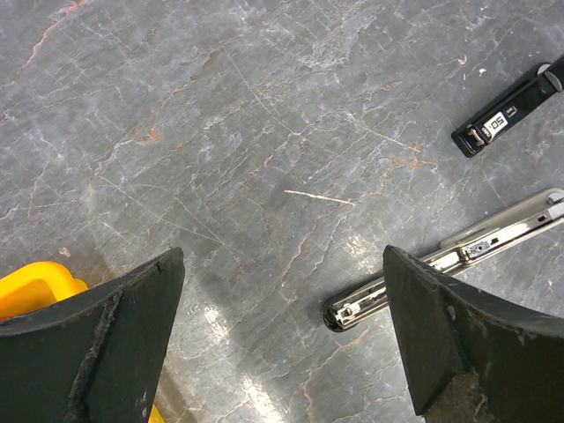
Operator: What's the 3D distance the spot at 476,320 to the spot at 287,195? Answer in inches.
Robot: around 10.1in
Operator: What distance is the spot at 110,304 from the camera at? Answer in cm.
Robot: around 8.9cm
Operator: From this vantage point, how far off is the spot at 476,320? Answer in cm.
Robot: around 7.6cm
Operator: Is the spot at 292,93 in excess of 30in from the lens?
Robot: no
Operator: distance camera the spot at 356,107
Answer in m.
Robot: around 0.348m
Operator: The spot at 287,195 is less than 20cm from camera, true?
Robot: no
